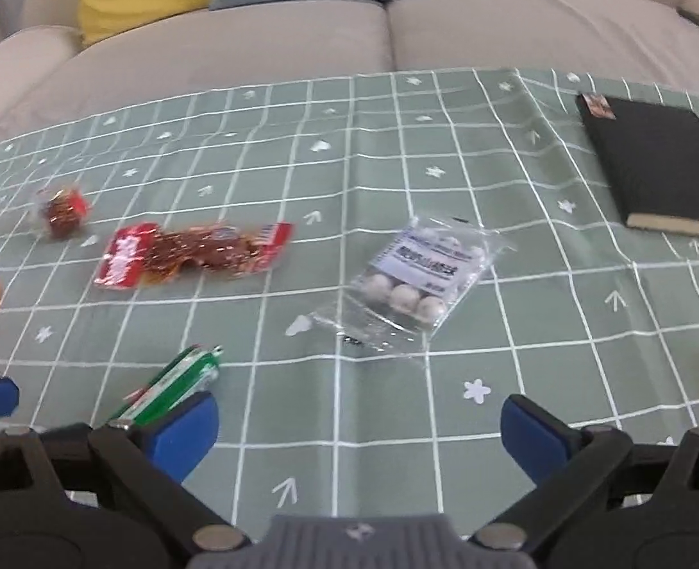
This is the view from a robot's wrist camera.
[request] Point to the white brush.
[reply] I can't tell, because I don't see any white brush.
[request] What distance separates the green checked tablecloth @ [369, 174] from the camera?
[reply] ~37.3 cm
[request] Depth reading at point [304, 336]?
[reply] ~26.8 cm
